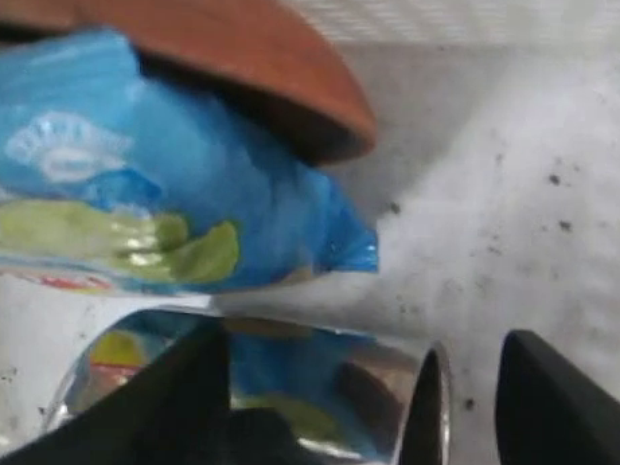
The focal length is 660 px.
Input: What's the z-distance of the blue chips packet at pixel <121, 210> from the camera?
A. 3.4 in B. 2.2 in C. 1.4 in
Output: A.
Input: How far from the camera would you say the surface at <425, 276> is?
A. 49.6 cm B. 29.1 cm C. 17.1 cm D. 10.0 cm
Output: C.
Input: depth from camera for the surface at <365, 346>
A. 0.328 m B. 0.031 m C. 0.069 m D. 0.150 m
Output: D.
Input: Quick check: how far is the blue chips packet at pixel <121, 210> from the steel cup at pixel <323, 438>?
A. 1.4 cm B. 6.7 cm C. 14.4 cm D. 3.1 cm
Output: B.
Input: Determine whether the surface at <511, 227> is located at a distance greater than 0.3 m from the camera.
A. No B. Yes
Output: A.
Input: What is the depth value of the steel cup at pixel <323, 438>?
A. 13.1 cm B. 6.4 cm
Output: A.
